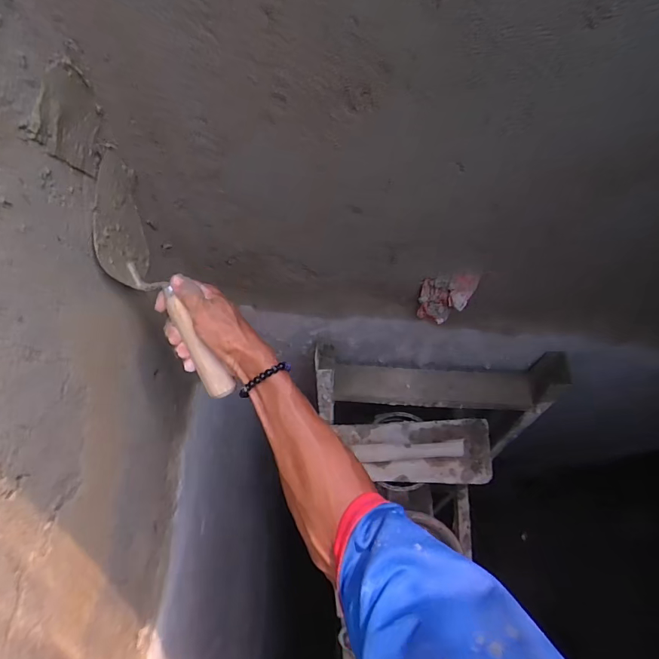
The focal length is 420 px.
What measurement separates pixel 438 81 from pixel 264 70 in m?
0.150

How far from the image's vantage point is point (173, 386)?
64.8 cm

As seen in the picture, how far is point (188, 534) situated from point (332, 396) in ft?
1.267

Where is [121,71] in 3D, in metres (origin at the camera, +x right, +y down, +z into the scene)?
(-0.184, -0.228, 0.373)

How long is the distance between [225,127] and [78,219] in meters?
0.165

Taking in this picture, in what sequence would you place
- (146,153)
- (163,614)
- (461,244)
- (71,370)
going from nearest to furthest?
(71,370) → (146,153) → (461,244) → (163,614)

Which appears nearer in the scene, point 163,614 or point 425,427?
point 163,614

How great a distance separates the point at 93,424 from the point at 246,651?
1562 mm

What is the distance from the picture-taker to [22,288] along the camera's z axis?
0.325m

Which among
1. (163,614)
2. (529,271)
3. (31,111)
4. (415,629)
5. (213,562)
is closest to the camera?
(415,629)

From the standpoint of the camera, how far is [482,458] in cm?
101.8

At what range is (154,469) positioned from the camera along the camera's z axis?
0.601 m

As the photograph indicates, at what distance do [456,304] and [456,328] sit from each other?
0.195 m

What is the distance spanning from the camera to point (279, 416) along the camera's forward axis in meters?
0.427

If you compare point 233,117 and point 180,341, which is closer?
point 233,117

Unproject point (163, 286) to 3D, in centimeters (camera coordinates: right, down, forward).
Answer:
(-18.0, -4.7, 45.7)

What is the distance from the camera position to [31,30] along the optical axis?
0.318 m

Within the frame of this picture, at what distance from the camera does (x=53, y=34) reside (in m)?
0.336

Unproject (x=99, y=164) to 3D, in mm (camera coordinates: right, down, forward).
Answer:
(-225, -162, 415)

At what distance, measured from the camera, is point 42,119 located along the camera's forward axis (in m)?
0.335

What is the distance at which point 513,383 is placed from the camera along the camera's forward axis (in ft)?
3.147

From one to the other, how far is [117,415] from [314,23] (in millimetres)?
431

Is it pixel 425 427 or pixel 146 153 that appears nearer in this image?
pixel 146 153
